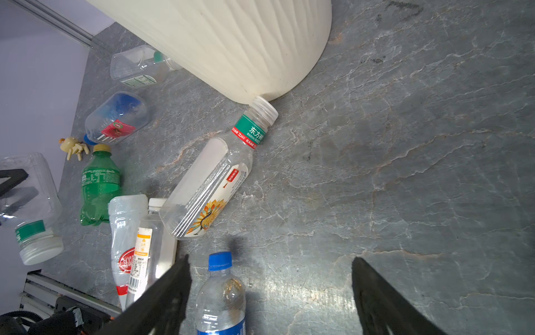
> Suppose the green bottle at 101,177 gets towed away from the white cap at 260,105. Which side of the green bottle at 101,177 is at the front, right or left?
Left
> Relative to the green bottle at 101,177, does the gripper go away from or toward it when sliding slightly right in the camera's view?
Away from
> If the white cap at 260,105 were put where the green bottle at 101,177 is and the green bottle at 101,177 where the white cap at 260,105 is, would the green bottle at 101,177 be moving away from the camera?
No
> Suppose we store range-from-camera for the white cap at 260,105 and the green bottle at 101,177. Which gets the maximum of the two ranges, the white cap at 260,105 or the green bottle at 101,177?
The green bottle
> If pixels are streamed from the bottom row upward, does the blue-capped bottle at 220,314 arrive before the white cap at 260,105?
Yes
